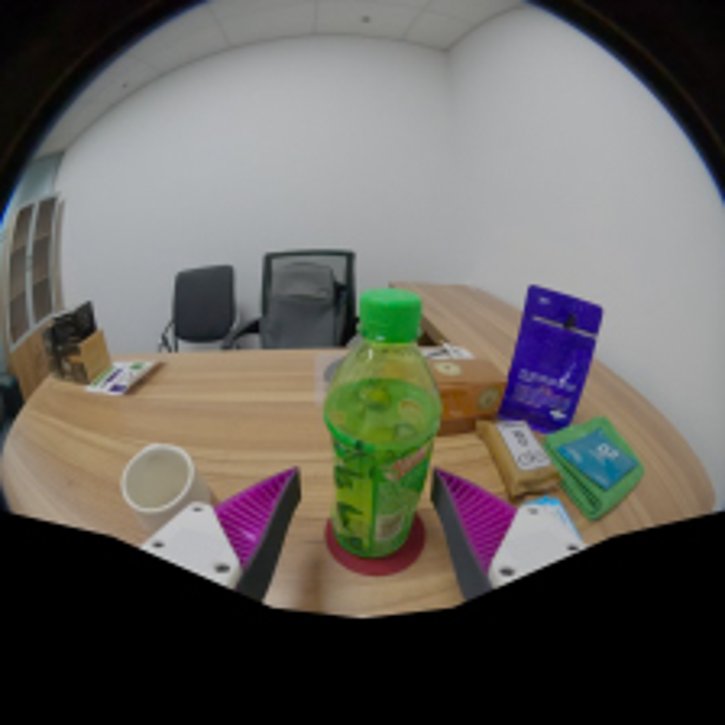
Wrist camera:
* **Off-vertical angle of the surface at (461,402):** 2 degrees
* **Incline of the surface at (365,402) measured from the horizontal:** 67 degrees
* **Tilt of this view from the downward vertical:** 63 degrees
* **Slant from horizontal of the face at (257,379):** 0 degrees
